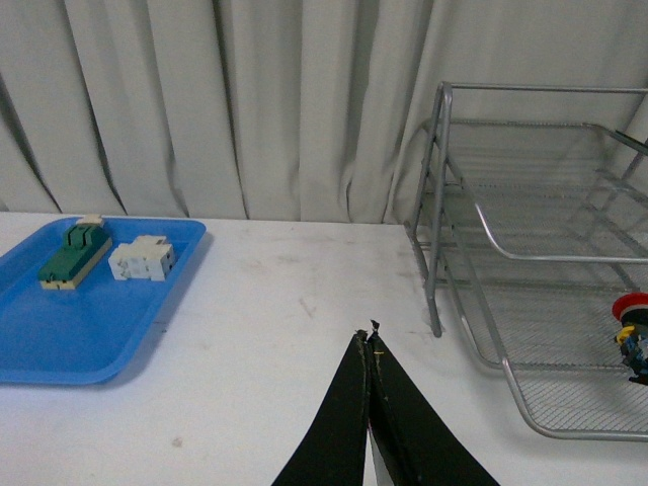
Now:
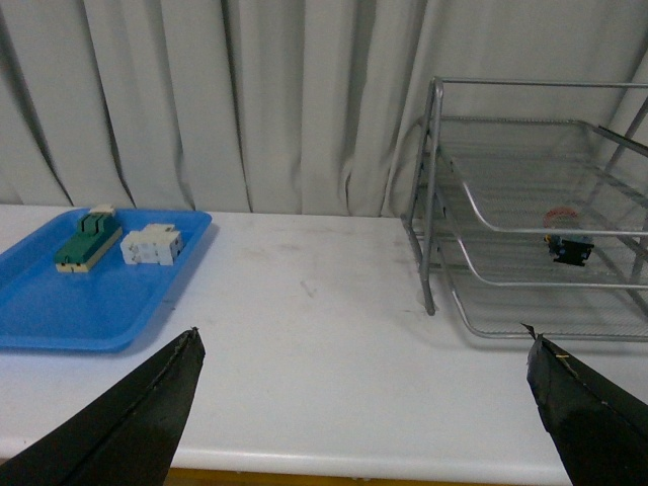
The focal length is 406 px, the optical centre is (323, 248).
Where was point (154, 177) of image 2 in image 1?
[144, 184]
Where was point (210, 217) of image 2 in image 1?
[204, 226]
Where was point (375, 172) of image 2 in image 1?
[377, 179]
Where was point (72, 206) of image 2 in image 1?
[60, 213]
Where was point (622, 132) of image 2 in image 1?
[641, 138]
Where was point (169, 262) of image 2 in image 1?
[161, 278]
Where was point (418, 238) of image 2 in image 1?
[423, 248]
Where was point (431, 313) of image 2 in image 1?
[438, 335]
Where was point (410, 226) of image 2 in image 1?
[414, 235]
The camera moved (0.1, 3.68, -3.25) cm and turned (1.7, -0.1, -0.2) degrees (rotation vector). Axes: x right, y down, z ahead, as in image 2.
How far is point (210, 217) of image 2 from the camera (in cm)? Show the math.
Match in image 1: (204, 226)
Lens distortion: small
Corrected for the turn = (204, 226) rotated by (-1.7, 0.1, 0.2) degrees = (205, 238)
Shift in y = 238 - 217 = 21 px
Pixels from centre = 238 - 248 = -10 px
Depth = (focal length * move down - pixels from centre * move ahead) / shift = (406 * 3.68 - (-10) * (-3.25)) / 21 = (1494.08 - 32.5) / 21 = 1461.58 / 21 = 69.6 cm
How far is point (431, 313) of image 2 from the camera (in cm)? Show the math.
Match in image 1: (438, 335)
Lens distortion: small
Corrected for the turn = (438, 335) rotated by (-1.7, 0.1, 0.2) degrees = (439, 348)
Shift in y = 348 - 313 = 35 px
Pixels from centre = 348 - 248 = 100 px
Depth = (focal length * move down - pixels from centre * move ahead) / shift = (406 * 3.68 - 100 * (-3.25)) / 35 = (1494.08 - (-325)) / 35 = 1819.08 / 35 = 52.0 cm
